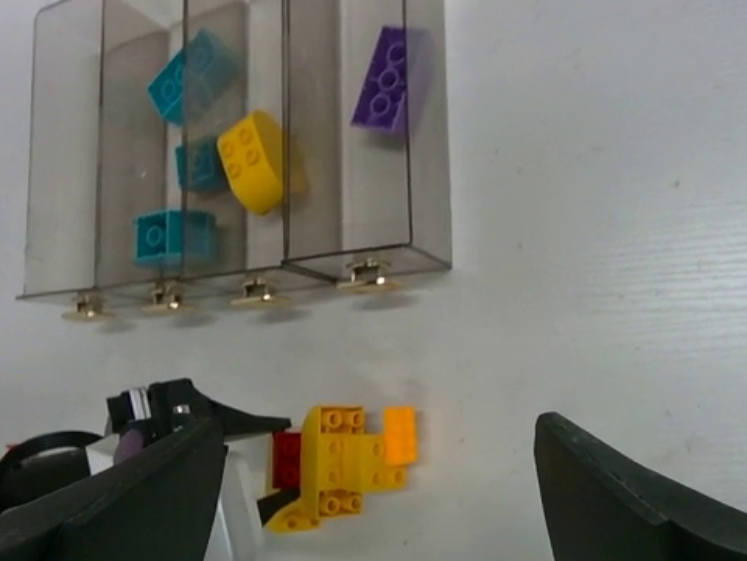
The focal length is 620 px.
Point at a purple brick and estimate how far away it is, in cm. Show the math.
Pixel: (382, 111)
Edge pixels: (378, 132), (385, 26)
Span in the image = √((385 − 378)² + (132 − 26)²) = 106 px
True span ≈ 6.5 cm
Depth = focal length × true span / span in the image = 620 × 6.5 / 106 = 38.0 cm
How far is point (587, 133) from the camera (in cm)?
34.0
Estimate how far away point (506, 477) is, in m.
0.348
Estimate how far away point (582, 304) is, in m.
0.335
